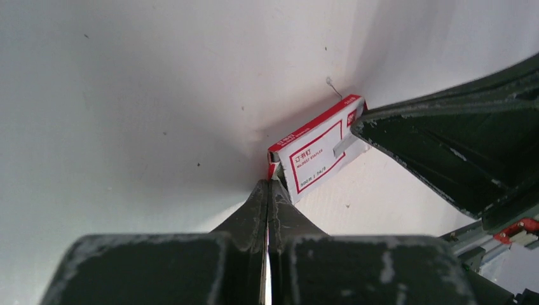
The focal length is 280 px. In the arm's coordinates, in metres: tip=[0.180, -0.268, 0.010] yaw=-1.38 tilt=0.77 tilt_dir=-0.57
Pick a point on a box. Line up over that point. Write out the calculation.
Box: pixel (318, 155)
Going straight down, the gripper lands at: (263, 183)
Offset right in the picture: about 0.031 m
Offset up in the picture: about 0.013 m
Picture right, in the arm's axes = (cos(yaw), sin(yaw)) = (cos(-1.38), sin(-1.38)) = (0.190, -0.982)
Picture up, in the arm's axes = (-sin(yaw), cos(yaw)) = (0.982, 0.190)
Move = offset right * picture right + offset up * picture up = 0.031 * (0.190, -0.982) + 0.013 * (0.982, 0.190) = (0.019, -0.028) m
New position = tip + move = (0.180, -0.268) + (0.019, -0.028) = (0.199, -0.296) m
Length of the move = sqrt(0.019^2 + (-0.028)^2) = 0.034 m
Already lined up (within 0.02 m)? 0.034 >= 0.02, so no
